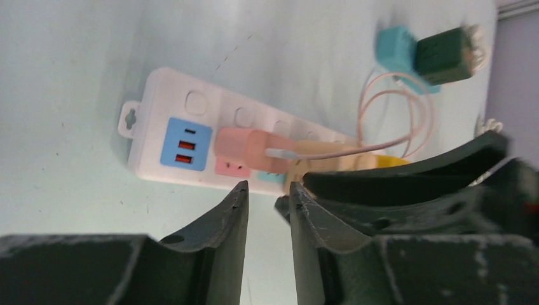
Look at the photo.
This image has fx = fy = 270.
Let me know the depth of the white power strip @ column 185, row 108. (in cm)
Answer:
19.5 cm
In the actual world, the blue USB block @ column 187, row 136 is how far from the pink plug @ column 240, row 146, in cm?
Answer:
4.2 cm
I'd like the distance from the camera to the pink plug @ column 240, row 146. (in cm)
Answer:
18.5 cm
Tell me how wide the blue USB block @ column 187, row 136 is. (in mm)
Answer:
33 mm
